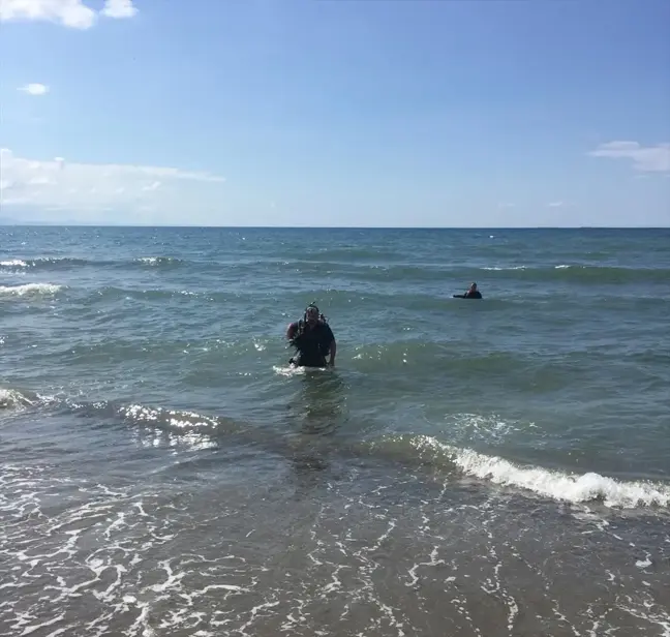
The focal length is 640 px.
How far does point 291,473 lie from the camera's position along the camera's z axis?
8.11 m

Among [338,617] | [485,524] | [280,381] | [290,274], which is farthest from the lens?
[290,274]

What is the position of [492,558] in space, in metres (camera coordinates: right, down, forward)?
(1.50, 2.29, 6.04)

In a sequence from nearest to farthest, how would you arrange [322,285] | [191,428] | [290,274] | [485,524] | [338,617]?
[338,617], [485,524], [191,428], [322,285], [290,274]

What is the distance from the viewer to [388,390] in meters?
12.7

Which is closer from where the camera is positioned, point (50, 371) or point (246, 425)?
point (246, 425)

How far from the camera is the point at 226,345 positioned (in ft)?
54.2

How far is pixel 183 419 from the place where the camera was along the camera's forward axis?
10398mm

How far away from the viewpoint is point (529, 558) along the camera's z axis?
6.07m

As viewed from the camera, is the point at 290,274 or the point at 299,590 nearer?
the point at 299,590

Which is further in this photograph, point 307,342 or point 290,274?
point 290,274

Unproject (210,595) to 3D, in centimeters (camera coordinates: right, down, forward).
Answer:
(-105, 233, 534)

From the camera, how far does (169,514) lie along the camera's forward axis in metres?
6.83

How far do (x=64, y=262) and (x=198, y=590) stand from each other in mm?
44571

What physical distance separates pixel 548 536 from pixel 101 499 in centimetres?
486

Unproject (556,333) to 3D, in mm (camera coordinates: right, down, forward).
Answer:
(6629, 448, 18984)

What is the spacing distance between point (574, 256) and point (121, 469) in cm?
4944

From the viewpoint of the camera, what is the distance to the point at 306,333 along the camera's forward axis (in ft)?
45.2

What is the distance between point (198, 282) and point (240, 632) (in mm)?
30445

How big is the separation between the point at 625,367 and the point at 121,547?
11.9 metres

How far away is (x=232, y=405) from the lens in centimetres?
1134

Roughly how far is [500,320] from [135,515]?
16.9 meters

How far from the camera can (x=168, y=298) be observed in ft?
87.9
